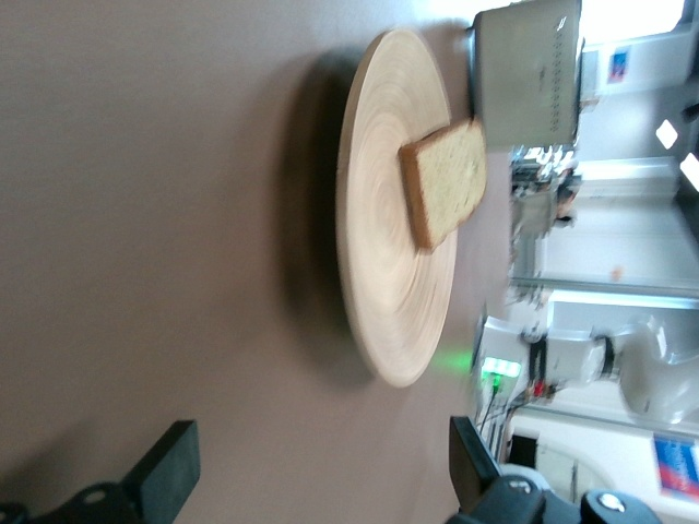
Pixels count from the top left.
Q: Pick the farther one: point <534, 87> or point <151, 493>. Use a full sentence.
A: In terms of distance to the camera, between point <534, 87> and point <151, 493> the larger belongs to point <534, 87>.
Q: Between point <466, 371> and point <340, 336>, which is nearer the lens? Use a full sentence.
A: Between point <466, 371> and point <340, 336>, the nearer to the camera turns out to be point <340, 336>.
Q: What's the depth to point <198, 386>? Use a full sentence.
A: From the viewpoint of this photo, point <198, 386> is 7.8 inches away.
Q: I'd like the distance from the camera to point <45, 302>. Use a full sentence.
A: The distance between the camera and point <45, 302> comes out to 5.4 inches.
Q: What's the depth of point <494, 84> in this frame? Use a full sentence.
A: The distance between the lens and point <494, 84> is 29.8 inches.
